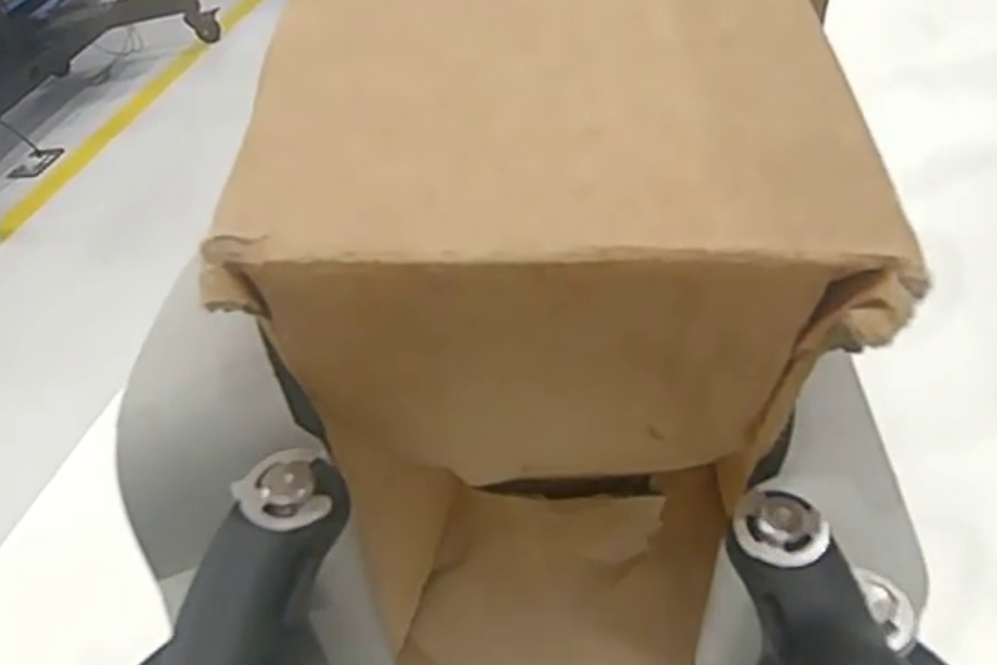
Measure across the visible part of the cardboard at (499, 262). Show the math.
Physical size ~ 6.7 cm
Opposite edges: (205, 262), (921, 262)
Size in the image = 921 - 205 = 716 px
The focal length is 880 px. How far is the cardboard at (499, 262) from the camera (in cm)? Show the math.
Depth = focal length * physical size / size in the image = 880 * 6.7 / 716 = 8.2 cm
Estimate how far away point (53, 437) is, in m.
1.408
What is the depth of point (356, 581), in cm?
9.3
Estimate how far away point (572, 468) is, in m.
0.105
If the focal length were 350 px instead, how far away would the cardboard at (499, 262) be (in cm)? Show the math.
Depth = focal length * physical size / size in the image = 350 * 6.7 / 716 = 3.3 cm
